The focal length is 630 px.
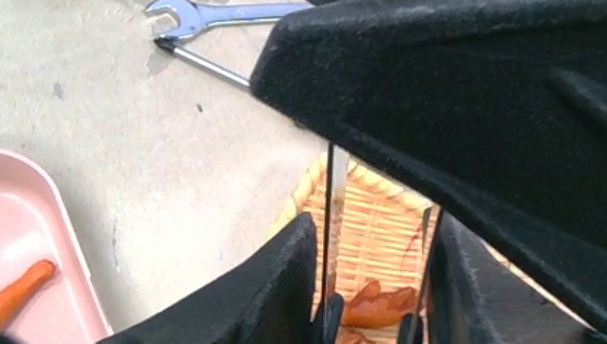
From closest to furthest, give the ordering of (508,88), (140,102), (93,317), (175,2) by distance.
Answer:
(508,88) < (93,317) < (140,102) < (175,2)

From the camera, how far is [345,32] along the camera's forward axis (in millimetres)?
68

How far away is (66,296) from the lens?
1.154 feet

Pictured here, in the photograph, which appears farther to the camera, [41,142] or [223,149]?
[223,149]

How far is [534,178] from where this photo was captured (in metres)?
0.073

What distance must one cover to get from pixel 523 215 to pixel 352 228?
0.310 metres

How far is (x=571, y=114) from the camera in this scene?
2.55 inches

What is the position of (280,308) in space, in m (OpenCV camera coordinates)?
(-0.003, 0.022, 0.108)

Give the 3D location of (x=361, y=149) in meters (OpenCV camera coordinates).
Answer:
(0.007, -0.003, 0.078)

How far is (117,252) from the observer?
0.368m

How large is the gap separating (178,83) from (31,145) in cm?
9.0

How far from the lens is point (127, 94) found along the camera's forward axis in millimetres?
405

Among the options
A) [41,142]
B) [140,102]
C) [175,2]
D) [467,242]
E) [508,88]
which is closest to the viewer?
[508,88]

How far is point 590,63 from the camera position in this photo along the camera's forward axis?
61mm

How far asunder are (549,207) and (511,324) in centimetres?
1.7

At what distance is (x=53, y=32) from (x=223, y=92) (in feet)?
0.350

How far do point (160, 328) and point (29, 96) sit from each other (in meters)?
0.337

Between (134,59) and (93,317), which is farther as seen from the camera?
(134,59)

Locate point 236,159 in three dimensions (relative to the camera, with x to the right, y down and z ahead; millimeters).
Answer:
(-40, -9, 407)

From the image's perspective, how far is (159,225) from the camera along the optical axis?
0.380 meters

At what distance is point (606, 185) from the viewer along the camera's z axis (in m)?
0.070

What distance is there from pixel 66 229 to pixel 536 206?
30.4 cm

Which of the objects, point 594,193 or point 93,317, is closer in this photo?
point 594,193
